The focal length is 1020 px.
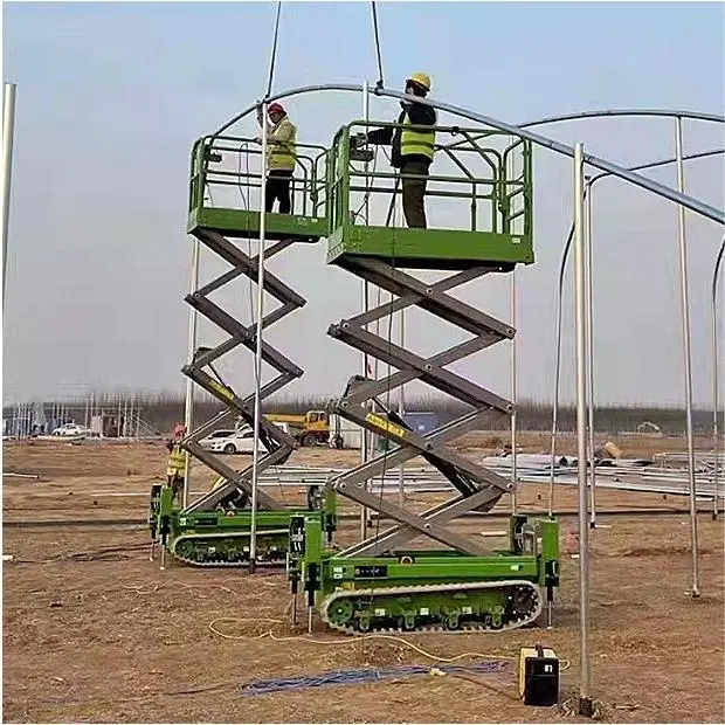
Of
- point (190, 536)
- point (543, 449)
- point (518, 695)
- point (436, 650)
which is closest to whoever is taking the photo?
point (518, 695)

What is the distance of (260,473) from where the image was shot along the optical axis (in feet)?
45.8

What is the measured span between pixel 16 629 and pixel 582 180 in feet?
21.2

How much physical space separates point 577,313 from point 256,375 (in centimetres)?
641

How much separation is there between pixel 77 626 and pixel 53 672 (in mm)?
1861

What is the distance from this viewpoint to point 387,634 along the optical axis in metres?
8.93

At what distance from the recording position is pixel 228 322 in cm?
1411

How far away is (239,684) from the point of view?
286 inches

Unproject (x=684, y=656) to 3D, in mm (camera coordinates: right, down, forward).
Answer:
(2617, 2389, 8312)

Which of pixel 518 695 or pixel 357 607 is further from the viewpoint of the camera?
pixel 357 607

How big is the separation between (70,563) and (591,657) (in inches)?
322

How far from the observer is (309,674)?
24.8 ft

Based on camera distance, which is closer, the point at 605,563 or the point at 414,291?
the point at 414,291

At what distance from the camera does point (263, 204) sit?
40.9ft

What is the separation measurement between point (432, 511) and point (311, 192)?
21.1ft

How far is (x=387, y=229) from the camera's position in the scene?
368 inches

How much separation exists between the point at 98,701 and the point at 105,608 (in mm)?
3658

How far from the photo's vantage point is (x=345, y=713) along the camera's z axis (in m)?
6.43

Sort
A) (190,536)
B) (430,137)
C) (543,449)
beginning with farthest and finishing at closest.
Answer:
1. (543,449)
2. (190,536)
3. (430,137)

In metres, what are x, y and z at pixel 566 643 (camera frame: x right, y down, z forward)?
(1.72, 2.37, 8.62)

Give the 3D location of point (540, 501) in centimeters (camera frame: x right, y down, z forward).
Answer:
(466, 362, 2675)

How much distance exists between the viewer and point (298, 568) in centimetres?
928

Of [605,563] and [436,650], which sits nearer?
[436,650]
